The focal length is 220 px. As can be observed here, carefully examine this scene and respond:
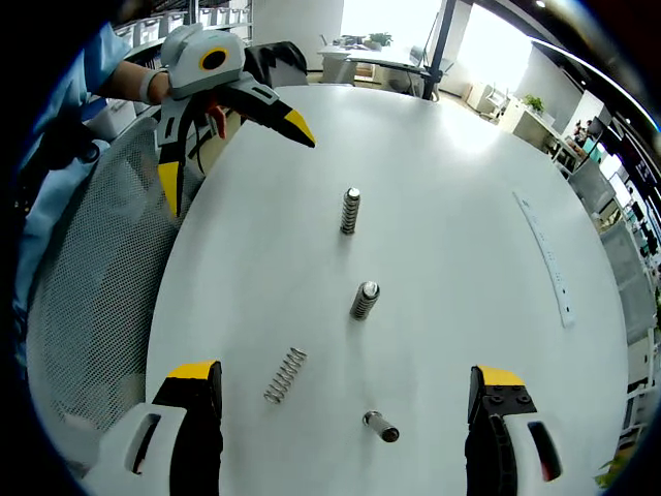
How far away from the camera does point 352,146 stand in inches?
13.21

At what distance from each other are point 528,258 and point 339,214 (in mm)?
306

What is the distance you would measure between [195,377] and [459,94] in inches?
196.77

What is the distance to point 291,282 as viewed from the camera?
0.696 feet

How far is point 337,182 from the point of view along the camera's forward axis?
28.5 centimetres

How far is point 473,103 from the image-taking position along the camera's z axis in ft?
8.67

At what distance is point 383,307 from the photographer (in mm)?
207

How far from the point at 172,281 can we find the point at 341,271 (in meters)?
0.20

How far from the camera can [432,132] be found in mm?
402

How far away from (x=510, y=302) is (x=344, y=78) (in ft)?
7.67

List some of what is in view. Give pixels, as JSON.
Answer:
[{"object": "grey mesh chair", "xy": [93, 310]}]

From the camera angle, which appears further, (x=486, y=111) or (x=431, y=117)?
(x=486, y=111)

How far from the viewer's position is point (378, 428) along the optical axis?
11.8 cm

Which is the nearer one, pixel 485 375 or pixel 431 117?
pixel 485 375

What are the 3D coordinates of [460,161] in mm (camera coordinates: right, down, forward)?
(239, -202, 354)

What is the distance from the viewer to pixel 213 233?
23.3cm

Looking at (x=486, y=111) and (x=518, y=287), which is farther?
(x=486, y=111)

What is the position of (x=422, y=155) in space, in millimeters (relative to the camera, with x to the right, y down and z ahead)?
(151, -197, 344)
